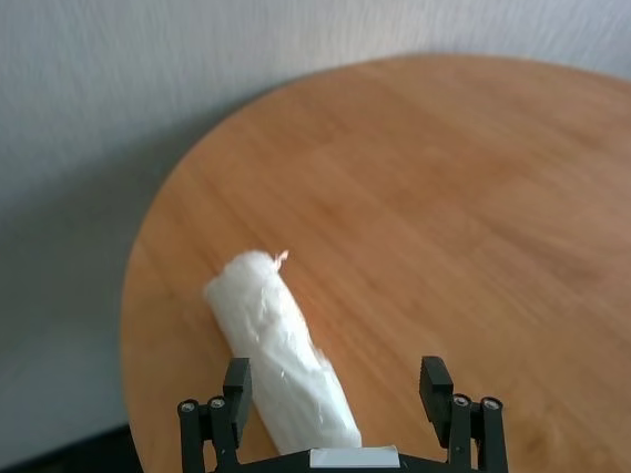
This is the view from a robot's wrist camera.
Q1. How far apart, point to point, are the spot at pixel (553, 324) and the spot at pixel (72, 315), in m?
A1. 0.615

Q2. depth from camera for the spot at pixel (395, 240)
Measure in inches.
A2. 13.1

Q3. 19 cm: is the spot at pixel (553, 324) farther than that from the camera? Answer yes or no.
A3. yes

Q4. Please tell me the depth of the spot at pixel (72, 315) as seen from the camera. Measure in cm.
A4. 62.3

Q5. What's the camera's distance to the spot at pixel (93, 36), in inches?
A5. 15.5

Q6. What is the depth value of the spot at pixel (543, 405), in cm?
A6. 24.9

